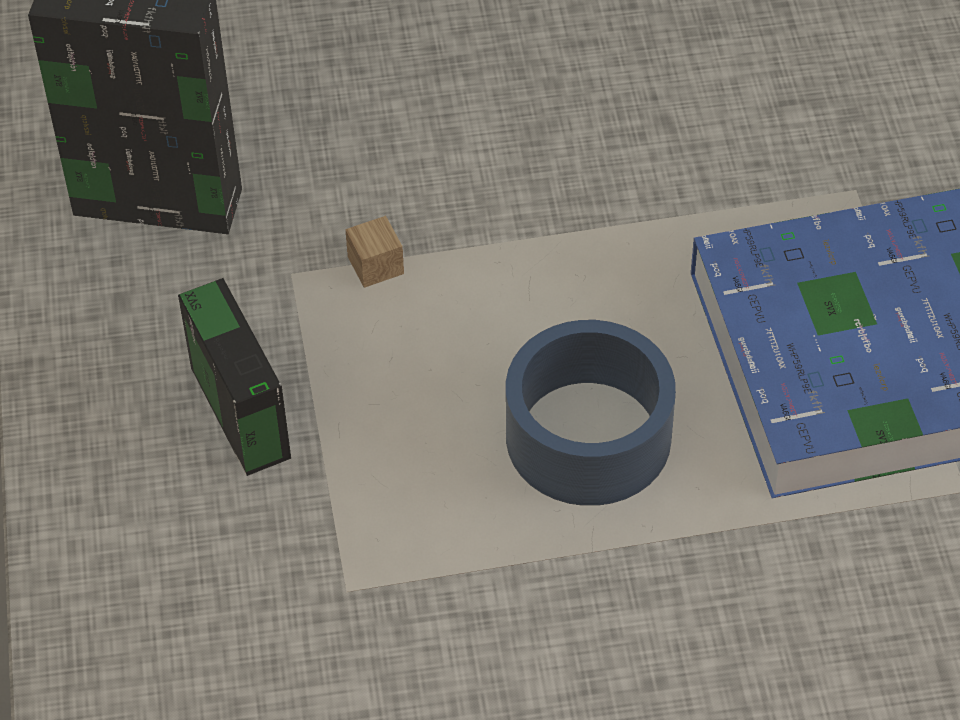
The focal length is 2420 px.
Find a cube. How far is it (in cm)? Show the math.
Location: (374, 251)
Edge pixels: (365, 222), (384, 279)
Size in the image = sqrt((384 - 365)^2 + (279 - 222)^2) = 60 px
Physical size: about 3.6 cm
Depth = focal length * physical size / size in the image = 2420 * 3.6 / 60 = 145.2 cm
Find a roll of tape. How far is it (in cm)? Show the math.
Location: (596, 364)
Edge pixels: (591, 320), (591, 505)
Size in the image = 505 - 320 = 185 px
Physical size: about 10.5 cm
Depth = focal length * physical size / size in the image = 2420 * 10.5 / 185 = 137.4 cm
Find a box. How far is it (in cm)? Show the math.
Location: (140, 110)
Edge pixels: (54, 128), (229, 103)
Size in the image = sqrt((229 - 54)^2 + (128 - 103)^2) = 177 px
Physical size: about 10.3 cm
Depth = focal length * physical size / size in the image = 2420 * 10.3 / 177 = 140.8 cm
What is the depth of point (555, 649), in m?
1.293
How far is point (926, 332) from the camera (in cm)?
137.4
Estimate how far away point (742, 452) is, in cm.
136.7
